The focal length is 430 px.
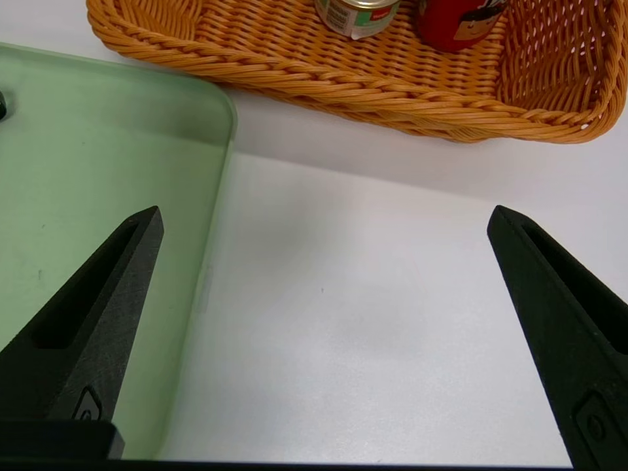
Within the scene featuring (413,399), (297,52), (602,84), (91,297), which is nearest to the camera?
(91,297)

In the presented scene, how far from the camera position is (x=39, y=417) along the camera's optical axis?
0.190 ft

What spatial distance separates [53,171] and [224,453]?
0.729 feet

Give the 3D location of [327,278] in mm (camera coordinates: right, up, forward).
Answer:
(8, -29, 288)

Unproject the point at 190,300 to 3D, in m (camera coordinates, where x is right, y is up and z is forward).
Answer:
(-0.082, -0.043, 0.275)

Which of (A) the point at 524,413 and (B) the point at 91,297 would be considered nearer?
(B) the point at 91,297

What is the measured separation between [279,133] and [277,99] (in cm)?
2.6

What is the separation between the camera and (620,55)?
235 millimetres

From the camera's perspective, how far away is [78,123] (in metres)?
0.293

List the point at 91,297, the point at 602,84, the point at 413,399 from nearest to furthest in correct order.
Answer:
the point at 91,297 → the point at 602,84 → the point at 413,399

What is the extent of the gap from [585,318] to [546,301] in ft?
0.037

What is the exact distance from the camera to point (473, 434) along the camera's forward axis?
0.906ft

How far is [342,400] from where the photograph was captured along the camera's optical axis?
0.272 meters

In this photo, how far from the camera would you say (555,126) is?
8.96 inches

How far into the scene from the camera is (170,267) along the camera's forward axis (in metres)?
0.278

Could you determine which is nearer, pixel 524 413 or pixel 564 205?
pixel 524 413

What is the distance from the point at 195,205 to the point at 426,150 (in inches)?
6.74

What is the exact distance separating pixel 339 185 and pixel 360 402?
146 mm

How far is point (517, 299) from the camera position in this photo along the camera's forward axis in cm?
10.1

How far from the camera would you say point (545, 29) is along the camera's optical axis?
0.291m

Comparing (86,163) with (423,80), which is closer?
(86,163)

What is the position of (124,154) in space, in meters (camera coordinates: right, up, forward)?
(-0.134, 0.057, 0.292)

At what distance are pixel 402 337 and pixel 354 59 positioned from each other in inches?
7.86
